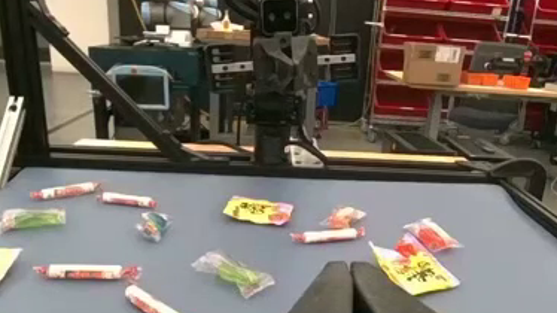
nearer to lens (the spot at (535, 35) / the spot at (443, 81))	The spot at (443, 81)
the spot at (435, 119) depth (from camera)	10.2 ft
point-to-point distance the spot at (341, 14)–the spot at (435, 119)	6.0 ft
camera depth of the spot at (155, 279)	1.5 ft
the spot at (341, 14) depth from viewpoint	14.8 ft
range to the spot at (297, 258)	1.6 ft
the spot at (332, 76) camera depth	2.0 ft
